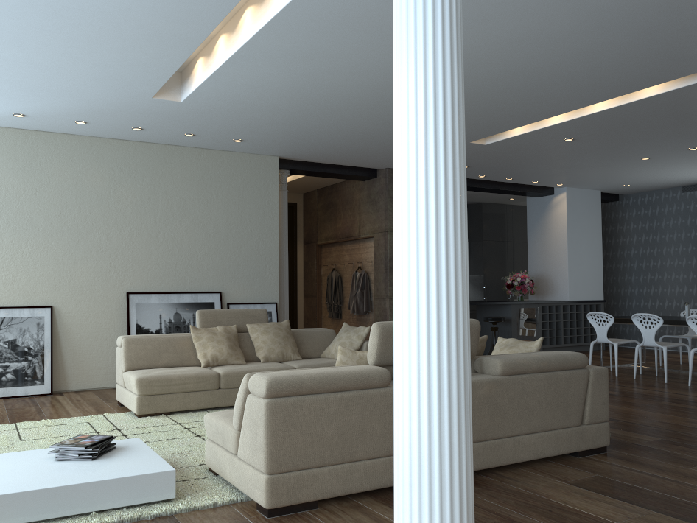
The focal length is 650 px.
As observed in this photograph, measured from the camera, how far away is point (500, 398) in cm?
401

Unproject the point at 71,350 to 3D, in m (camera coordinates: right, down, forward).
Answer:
(-3.21, 1.03, 7.59)

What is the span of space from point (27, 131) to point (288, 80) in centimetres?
355

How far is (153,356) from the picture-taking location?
6.42m

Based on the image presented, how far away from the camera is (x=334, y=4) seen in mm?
4263

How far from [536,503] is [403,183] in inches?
102

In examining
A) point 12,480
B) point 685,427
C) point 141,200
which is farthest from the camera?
point 141,200

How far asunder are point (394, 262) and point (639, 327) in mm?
7545

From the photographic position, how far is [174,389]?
5.96m

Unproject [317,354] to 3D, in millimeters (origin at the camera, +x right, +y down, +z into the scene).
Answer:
(-340, 1037, 7278)

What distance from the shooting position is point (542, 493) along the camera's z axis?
3600mm

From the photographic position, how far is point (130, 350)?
20.9 feet

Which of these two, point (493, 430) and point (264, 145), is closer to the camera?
point (493, 430)

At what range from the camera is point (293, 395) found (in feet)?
11.0

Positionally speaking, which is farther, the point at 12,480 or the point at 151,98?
the point at 151,98

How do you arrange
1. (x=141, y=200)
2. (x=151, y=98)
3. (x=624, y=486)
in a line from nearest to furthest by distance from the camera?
(x=624, y=486)
(x=151, y=98)
(x=141, y=200)

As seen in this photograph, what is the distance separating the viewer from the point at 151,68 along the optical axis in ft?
18.0

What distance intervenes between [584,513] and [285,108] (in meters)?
4.79

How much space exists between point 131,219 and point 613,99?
5.65m

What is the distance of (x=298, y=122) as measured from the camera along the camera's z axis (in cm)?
722

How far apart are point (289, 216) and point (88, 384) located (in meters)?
5.56

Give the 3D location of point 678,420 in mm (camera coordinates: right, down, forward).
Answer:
(2817, 1363, 5559)

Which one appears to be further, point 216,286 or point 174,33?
point 216,286
